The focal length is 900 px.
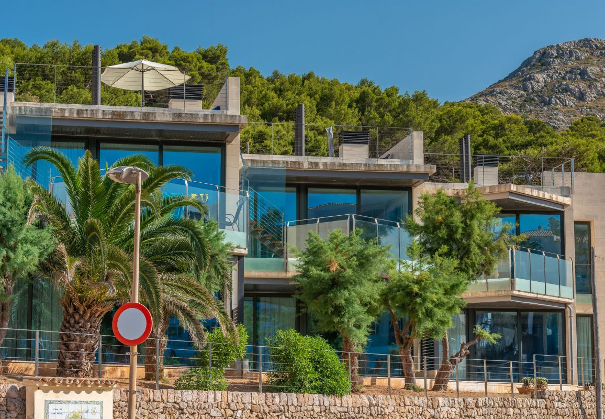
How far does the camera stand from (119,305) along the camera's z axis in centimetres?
2110

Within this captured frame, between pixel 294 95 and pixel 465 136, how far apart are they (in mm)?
17465

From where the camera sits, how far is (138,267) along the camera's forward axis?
16402 millimetres

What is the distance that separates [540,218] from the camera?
31.8m

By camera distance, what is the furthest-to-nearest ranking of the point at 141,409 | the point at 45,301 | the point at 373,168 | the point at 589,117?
the point at 589,117 → the point at 373,168 → the point at 45,301 → the point at 141,409

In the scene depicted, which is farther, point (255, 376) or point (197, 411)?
point (255, 376)

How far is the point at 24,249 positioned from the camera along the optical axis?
56.2 feet

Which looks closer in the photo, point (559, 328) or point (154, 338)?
point (154, 338)

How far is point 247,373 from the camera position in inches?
894

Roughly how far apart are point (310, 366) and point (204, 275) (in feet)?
10.3

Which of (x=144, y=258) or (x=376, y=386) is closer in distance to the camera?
(x=144, y=258)

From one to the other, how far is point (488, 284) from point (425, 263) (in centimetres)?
403

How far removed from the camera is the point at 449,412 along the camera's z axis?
22612 millimetres

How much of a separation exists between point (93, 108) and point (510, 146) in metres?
36.3

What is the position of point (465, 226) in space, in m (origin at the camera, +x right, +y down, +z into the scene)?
(4.66, 0.49, 25.73)

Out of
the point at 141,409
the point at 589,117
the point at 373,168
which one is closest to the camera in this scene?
the point at 141,409

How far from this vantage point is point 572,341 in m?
30.1

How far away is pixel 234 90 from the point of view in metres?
25.8

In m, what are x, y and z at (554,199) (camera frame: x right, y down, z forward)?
(8.77, -0.34, 31.28)

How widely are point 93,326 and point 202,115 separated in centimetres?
848

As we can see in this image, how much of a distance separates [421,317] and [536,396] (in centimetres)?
498

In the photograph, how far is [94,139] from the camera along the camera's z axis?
83.4ft

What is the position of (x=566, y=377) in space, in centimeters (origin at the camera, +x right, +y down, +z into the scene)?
(877, 557, 2982)
